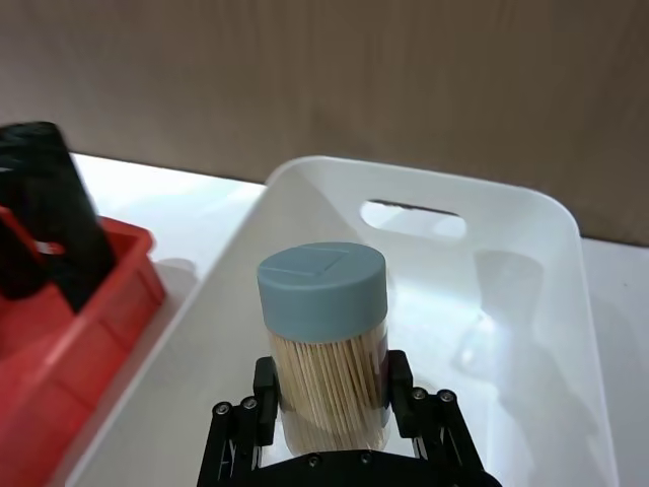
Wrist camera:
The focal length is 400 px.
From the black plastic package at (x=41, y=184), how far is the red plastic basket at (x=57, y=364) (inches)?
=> 4.5 inches
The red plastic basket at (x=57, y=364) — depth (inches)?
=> 9.6 inches
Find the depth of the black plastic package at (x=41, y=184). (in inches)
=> 9.8 inches
